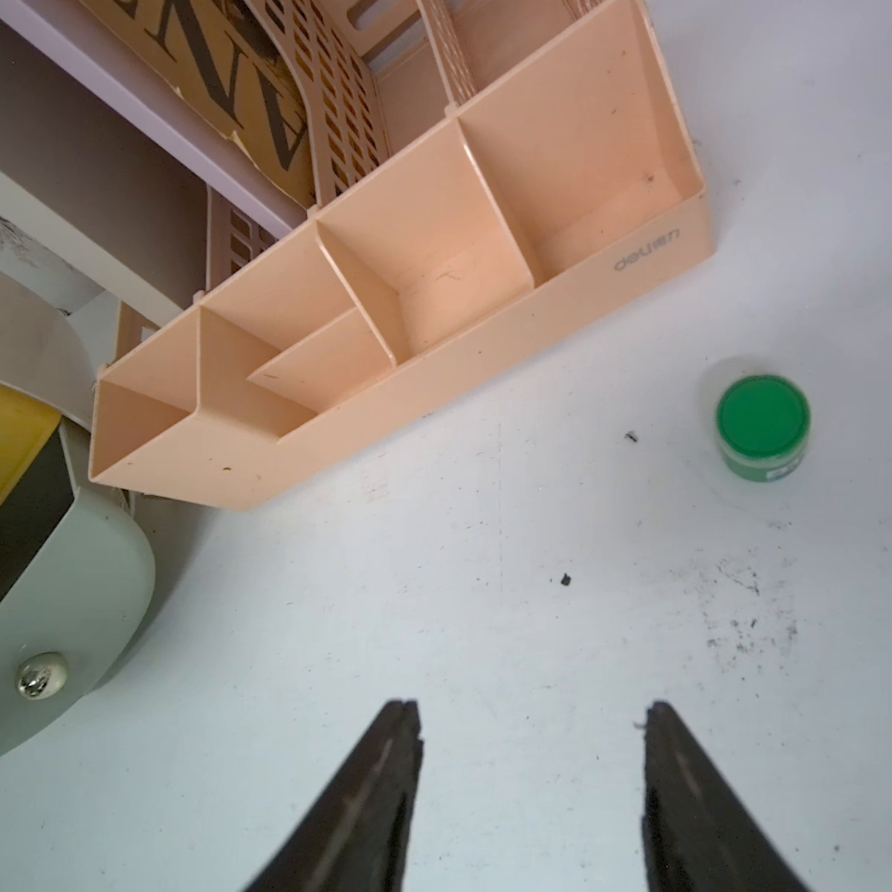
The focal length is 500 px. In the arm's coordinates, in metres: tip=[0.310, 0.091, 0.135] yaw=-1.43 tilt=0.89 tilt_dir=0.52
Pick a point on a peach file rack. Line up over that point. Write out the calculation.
Peach file rack: pixel (538, 209)
Going straight down, the gripper lands at: (650, 680)
Gap right in the image: about -0.034 m
Gap up in the image: about 0.216 m
Image right, in the arm's axes = (cos(yaw), sin(yaw)) = (cos(-1.43), sin(-1.43)) = (0.140, -0.990)
Image up, in the arm's axes = (-sin(yaw), cos(yaw)) = (0.990, 0.140)
Move = gap right * image right + gap up * image up = -0.034 * (0.140, -0.990) + 0.216 * (0.990, 0.140) = (0.209, 0.064) m
Target = tip + move = (0.310, 0.091) + (0.209, 0.064) = (0.519, 0.155) m
Length of the move = sqrt(0.209^2 + 0.064^2) = 0.219 m
Lined up before moving (within 0.02 m)? 0.219 >= 0.02, so no
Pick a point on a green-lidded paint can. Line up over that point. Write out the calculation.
Green-lidded paint can: pixel (761, 416)
Going straight down, the gripper lands at: (650, 680)
Gap right in the image: about 0.055 m
Gap up in the image: about 0.088 m
Image right, in the arm's axes = (cos(yaw), sin(yaw)) = (cos(-1.43), sin(-1.43)) = (0.140, -0.990)
Image up, in the arm's axes = (-sin(yaw), cos(yaw)) = (0.990, 0.140)
Move = gap right * image right + gap up * image up = 0.055 * (0.140, -0.990) + 0.088 * (0.990, 0.140) = (0.095, -0.042) m
Target = tip + move = (0.310, 0.091) + (0.095, -0.042) = (0.405, 0.049) m
Length of the move = sqrt(0.095^2 + (-0.042)^2) = 0.104 m
Lined up before moving (within 0.02 m)? 0.104 >= 0.02, so no
